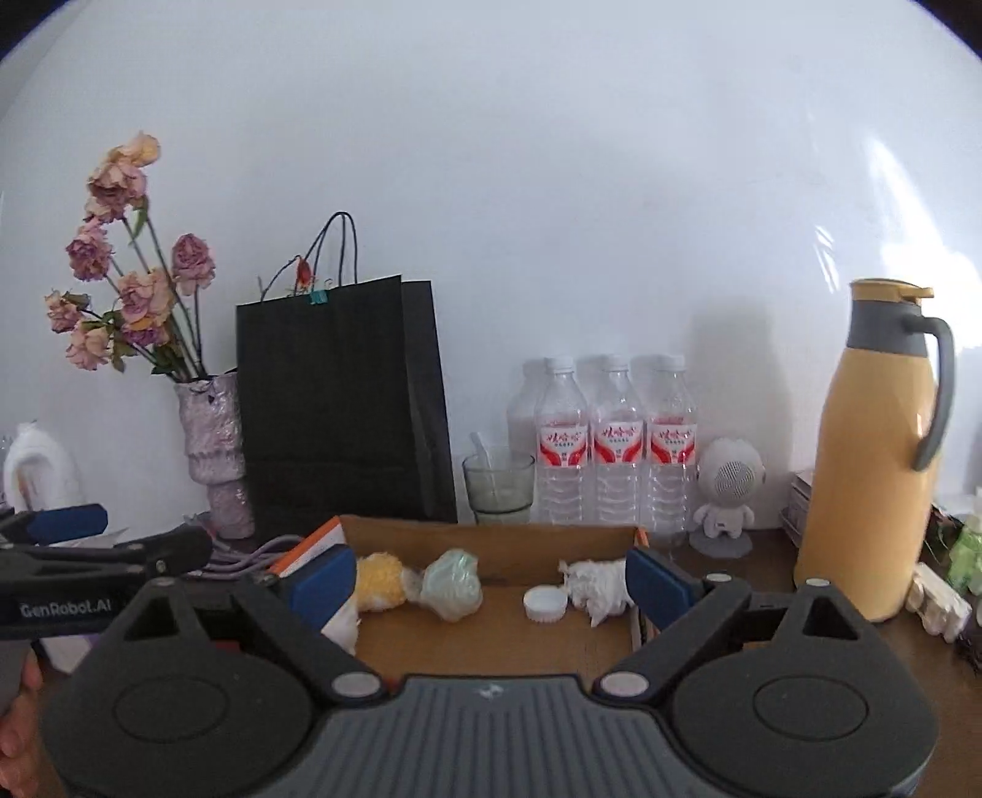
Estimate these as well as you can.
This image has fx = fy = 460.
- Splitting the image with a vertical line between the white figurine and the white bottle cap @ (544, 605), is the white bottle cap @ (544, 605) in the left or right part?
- left
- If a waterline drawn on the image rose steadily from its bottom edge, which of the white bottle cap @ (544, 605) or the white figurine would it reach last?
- the white figurine
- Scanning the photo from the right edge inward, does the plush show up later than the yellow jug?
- yes
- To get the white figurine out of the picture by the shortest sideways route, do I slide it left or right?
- right
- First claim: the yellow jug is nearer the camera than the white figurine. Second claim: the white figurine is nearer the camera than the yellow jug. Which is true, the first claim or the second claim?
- the first claim
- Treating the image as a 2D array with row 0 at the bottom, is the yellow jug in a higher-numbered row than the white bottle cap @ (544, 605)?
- yes
